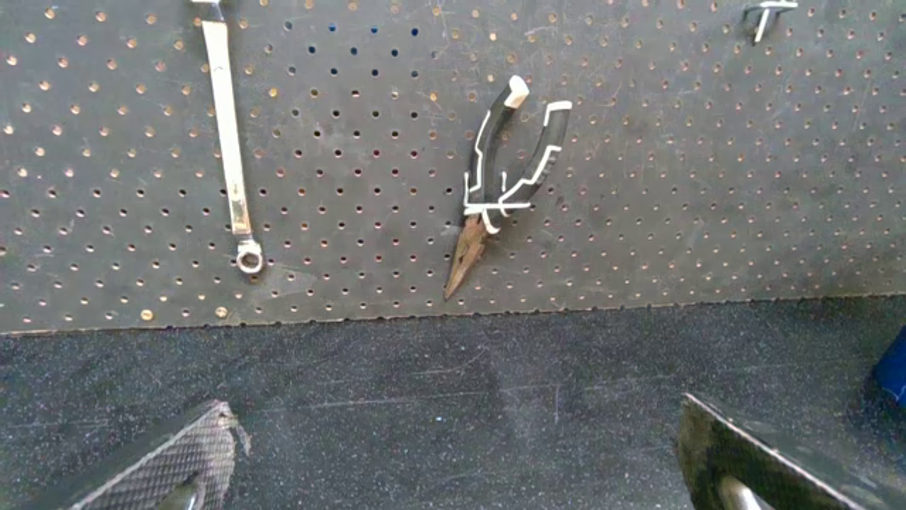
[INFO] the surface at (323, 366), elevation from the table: 0.000 m.
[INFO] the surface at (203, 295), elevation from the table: 0.025 m.
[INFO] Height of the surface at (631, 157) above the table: 0.127 m.
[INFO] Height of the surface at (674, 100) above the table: 0.167 m.
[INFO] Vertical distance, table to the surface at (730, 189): 0.102 m.
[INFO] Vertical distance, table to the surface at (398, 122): 0.148 m.
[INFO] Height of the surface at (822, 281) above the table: 0.017 m.
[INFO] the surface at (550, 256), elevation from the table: 0.049 m.
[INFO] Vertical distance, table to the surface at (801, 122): 0.155 m.
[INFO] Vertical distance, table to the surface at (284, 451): 0.000 m.
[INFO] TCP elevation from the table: 0.153 m.
